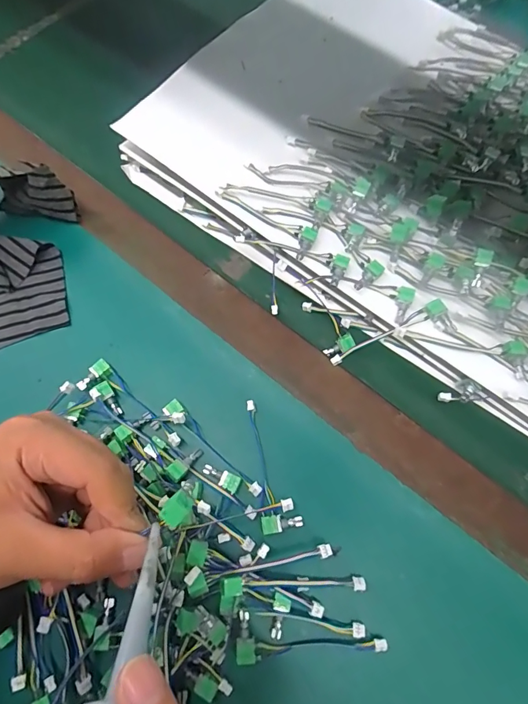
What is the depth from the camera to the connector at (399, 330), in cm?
32.7
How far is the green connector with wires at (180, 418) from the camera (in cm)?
30.7
